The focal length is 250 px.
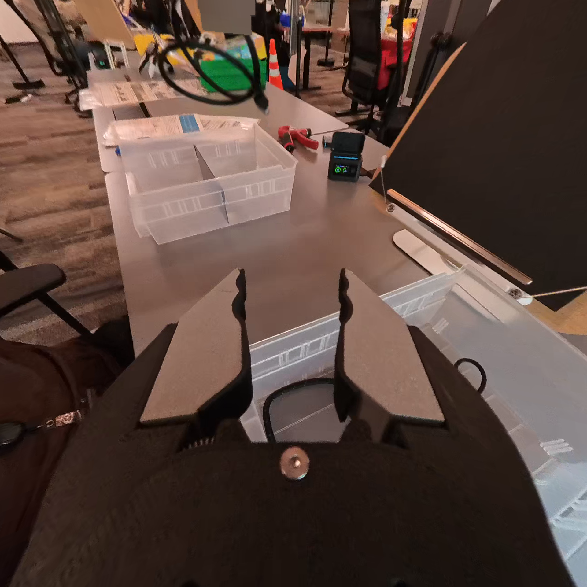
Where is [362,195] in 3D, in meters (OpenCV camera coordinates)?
(0.159, -0.226, 0.569)

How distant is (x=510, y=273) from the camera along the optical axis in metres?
0.278

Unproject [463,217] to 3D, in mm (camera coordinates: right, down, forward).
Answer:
(215, -97, 312)

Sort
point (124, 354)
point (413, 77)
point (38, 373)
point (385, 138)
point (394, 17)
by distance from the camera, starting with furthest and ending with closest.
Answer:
point (385, 138)
point (394, 17)
point (413, 77)
point (124, 354)
point (38, 373)

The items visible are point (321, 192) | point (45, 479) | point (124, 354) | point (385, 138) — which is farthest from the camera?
point (385, 138)

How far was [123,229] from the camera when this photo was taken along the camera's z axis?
467 mm

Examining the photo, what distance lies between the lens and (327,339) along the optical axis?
0.254 meters

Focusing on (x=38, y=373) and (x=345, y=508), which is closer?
(x=345, y=508)

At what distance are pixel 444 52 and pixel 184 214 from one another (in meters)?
0.800

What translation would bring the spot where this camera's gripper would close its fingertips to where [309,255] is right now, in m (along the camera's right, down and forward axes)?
(0.029, -0.053, 0.285)

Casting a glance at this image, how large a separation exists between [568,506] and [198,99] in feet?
4.095

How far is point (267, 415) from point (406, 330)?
21.3 centimetres

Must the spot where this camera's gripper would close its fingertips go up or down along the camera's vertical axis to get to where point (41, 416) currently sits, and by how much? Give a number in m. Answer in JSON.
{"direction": "down", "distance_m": 0.158}

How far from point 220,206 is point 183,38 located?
2.432m

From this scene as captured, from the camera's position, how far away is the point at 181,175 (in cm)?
55.0

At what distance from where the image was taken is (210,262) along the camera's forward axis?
1.376ft

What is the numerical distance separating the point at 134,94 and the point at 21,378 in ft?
3.963

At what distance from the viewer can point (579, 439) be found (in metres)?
0.232

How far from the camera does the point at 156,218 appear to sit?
40.0cm

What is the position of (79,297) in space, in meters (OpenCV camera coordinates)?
(-1.105, 0.020, 1.273)

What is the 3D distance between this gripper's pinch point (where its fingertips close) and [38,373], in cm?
38.9

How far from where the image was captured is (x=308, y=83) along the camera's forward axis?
390.5 cm

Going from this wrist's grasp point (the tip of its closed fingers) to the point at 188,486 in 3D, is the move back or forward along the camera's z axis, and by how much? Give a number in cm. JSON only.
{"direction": "back", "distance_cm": 10.7}

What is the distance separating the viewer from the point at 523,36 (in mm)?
282

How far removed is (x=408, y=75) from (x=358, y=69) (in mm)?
2065

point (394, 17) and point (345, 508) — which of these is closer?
point (345, 508)

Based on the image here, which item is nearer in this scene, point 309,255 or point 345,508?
point 345,508
